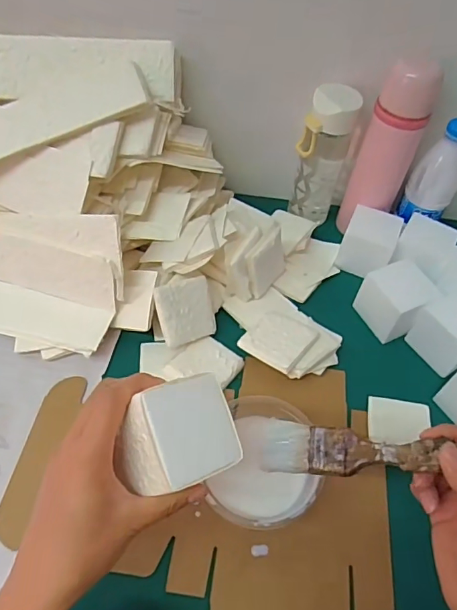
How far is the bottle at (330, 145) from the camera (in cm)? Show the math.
Endpoints: (343, 84), (300, 216)
True size ≈ 18.2 cm
Size in the image = √((343 - 300)² + (216 - 84)²) = 139 px
Focal length ≈ 470 px
Distance = focal length × true size / size in the image = 470 × 18.2 / 139 = 61.5 cm
